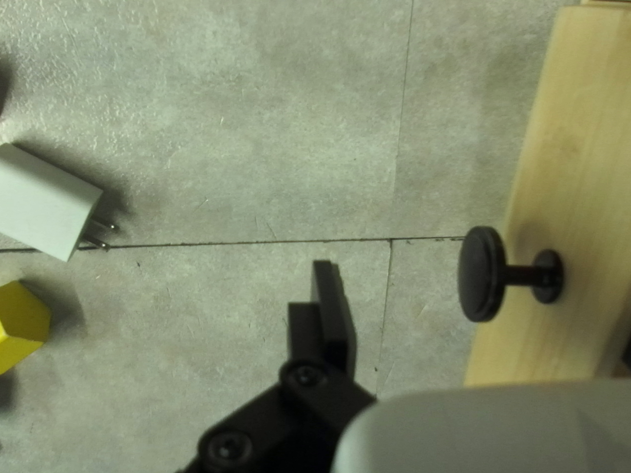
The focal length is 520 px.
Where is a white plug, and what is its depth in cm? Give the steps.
Location: (33, 201)
Edge pixels: (28, 245), (62, 170)
Size in the image = √((62 − 28)² + (245 − 170)²) = 82 px
Real size ≈ 4.2 cm
Depth = focal length × real size ÷ size in the image = 520 × 4.2 ÷ 82 = 26.6 cm
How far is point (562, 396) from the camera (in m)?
0.079
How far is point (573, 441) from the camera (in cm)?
7.2
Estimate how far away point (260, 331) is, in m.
0.323
